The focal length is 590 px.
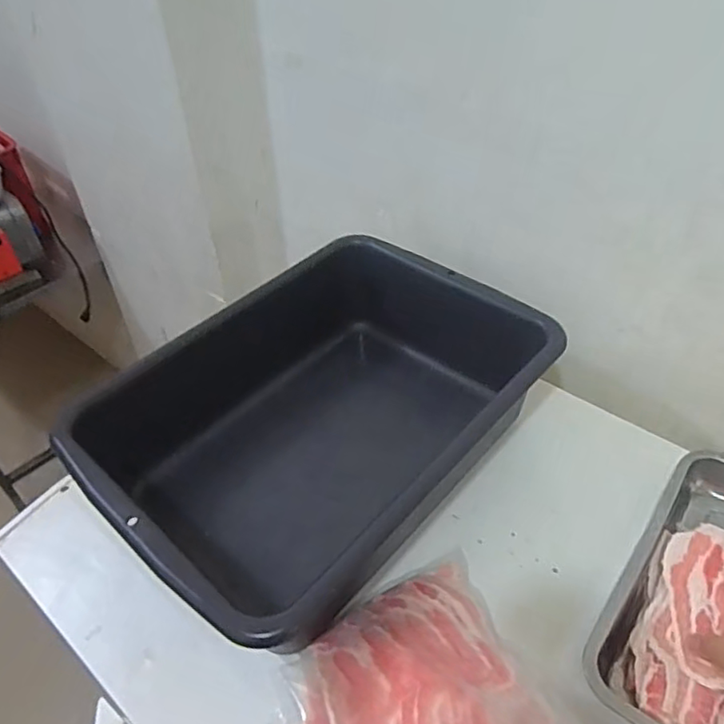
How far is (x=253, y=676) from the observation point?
585mm

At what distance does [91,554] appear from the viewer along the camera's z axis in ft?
2.272

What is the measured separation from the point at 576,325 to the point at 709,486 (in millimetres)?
276

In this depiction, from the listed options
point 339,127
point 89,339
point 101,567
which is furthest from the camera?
point 89,339

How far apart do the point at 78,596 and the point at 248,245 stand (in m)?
0.768

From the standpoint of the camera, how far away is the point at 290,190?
111.5cm

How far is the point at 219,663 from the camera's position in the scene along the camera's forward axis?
0.599 metres

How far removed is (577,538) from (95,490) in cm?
52.7

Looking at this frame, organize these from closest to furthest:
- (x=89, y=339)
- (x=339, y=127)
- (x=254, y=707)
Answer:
(x=254, y=707) → (x=339, y=127) → (x=89, y=339)

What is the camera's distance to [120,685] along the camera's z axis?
1.980 feet

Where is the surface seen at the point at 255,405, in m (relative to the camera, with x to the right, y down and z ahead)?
(-0.147, 0.060, 0.815)

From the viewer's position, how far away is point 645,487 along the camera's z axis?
2.353 feet

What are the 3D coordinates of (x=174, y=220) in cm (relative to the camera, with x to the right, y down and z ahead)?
(-39.3, -29.7, 124.3)

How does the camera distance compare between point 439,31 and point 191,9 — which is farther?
point 191,9

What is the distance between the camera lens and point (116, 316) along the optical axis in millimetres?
1755

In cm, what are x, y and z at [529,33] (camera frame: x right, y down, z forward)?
(21.8, -42.9, 77.4)

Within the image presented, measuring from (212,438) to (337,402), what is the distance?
0.583 feet

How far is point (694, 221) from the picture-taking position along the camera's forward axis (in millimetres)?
715

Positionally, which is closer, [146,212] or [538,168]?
[538,168]

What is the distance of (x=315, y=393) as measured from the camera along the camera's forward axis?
2.772 feet

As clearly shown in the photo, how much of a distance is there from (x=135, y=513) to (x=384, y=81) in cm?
72.3

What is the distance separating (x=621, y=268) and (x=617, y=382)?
181 millimetres

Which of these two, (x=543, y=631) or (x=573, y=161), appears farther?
(x=573, y=161)
